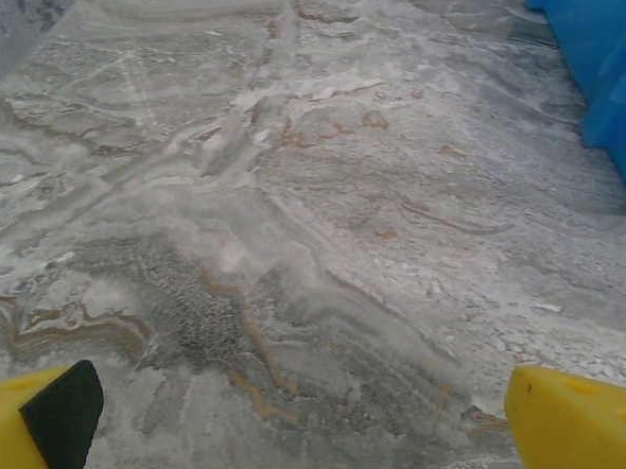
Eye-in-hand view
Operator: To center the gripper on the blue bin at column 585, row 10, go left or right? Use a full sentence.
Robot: To line up with the blue bin at column 585, row 10, the gripper must shift right.
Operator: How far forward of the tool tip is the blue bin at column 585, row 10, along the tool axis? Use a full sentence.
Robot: Looking down the gripper's axis, the fingertips are behind the blue bin at column 585, row 10 by 19.0 cm.
